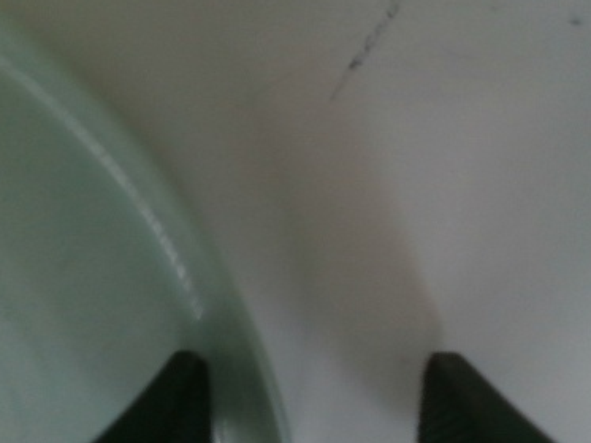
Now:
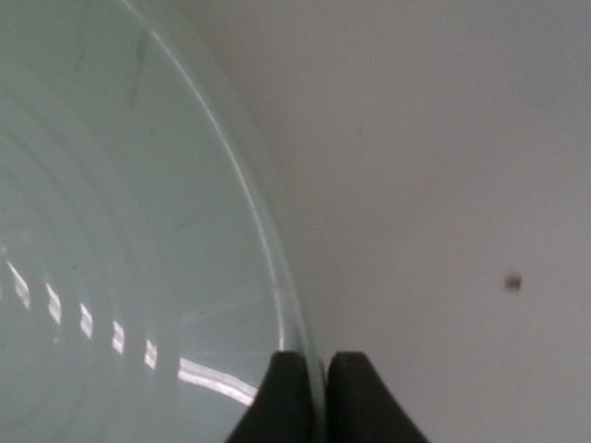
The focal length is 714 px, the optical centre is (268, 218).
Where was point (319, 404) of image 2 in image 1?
on the gripper
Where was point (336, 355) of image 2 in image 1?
on the gripper
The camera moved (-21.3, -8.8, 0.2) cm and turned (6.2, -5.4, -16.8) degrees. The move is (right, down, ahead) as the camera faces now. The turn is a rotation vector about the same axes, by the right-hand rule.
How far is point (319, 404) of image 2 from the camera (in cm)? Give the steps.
Same point in image 1: it moves with the camera, so can't triangulate
Depth by eye ≈ 13.6 cm
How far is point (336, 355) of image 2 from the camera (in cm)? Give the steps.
Same point in image 1: it moves with the camera, so can't triangulate
Depth by eye ≈ 11.5 cm
